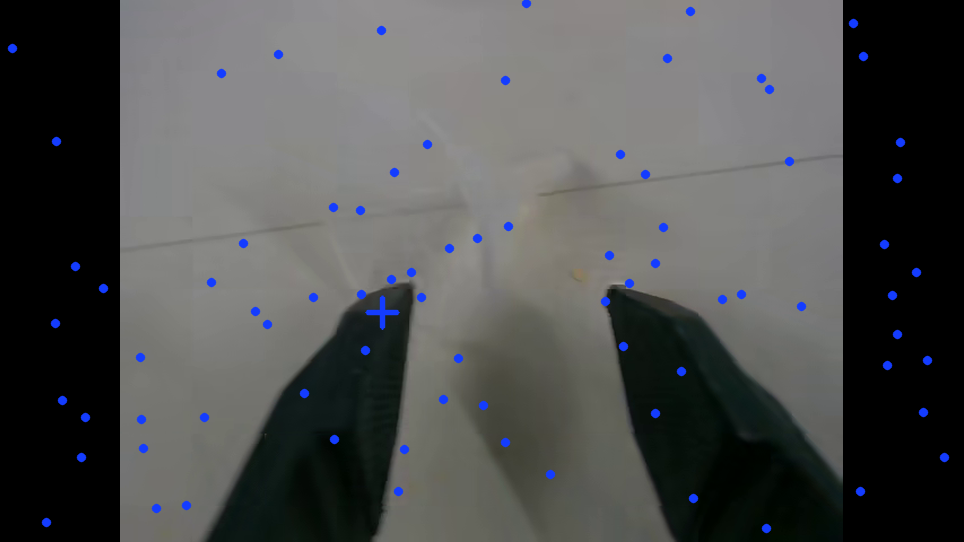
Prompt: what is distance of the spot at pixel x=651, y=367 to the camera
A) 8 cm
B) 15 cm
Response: A

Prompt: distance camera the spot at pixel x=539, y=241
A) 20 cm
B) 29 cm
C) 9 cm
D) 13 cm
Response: D

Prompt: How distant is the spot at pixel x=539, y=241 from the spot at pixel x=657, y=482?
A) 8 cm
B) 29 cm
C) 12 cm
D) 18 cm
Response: A

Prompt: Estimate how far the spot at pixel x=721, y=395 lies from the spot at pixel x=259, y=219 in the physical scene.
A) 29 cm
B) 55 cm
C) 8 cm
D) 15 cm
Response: D

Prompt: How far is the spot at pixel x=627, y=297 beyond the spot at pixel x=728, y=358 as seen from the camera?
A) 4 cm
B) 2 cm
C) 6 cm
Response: B

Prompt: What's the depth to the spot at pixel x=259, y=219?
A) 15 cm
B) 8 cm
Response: A

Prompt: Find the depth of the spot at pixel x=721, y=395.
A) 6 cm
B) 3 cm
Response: A

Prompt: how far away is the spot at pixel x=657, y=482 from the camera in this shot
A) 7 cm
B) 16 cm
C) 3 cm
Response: A

